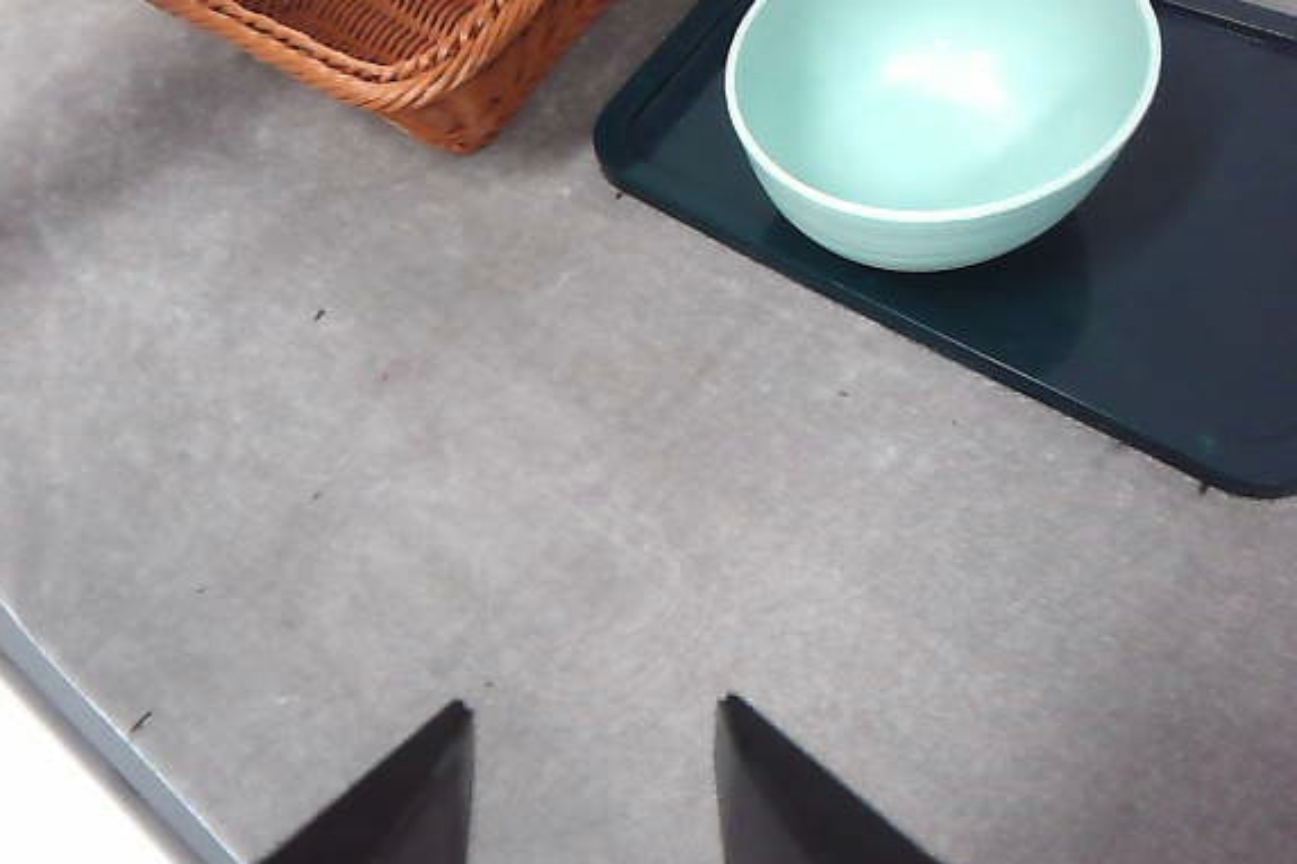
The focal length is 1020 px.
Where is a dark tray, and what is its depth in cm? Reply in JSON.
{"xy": [1182, 329], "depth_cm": 30.6}
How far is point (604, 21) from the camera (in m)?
0.422
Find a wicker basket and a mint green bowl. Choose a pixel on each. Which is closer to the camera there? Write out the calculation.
Wicker basket: at (388, 12), depth ≈ 44.3 cm
Mint green bowl: at (944, 96), depth ≈ 35.5 cm
Depths: 35.5 < 44.3
Closer: mint green bowl
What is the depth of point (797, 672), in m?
0.292
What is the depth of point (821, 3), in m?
0.339
